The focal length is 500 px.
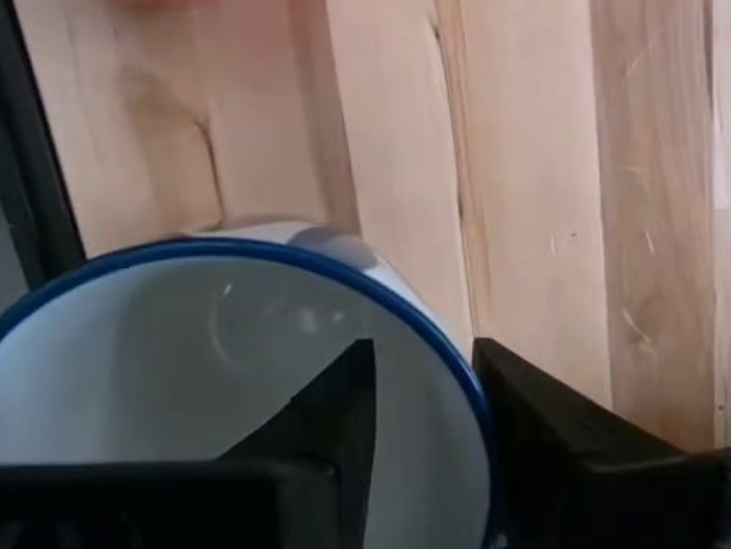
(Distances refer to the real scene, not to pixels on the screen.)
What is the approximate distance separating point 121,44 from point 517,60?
0.131 metres

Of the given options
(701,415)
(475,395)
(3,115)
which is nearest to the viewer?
(475,395)

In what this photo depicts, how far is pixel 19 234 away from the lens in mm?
173

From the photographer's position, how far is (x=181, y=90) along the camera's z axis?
16.5 cm

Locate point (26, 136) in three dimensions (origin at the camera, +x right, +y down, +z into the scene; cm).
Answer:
(-11.2, -4.6, 16.6)

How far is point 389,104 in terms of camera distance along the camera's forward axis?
0.169 meters

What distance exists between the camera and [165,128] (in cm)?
16.8

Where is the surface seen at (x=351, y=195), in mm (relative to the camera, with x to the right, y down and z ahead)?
(-5, -28, 175)

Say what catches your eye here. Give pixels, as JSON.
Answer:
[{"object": "blue-rimmed white mug", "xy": [206, 382]}]

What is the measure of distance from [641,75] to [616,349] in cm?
10.3

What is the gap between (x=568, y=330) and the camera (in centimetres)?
19.0

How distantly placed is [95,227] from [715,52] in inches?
8.94

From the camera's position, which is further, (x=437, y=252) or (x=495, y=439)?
(x=437, y=252)

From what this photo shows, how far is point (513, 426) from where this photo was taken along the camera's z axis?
0.261 feet

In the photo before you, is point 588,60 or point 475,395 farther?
point 588,60

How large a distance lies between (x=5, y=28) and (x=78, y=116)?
3.3 centimetres

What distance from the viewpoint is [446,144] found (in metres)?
0.173

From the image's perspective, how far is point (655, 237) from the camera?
0.184m
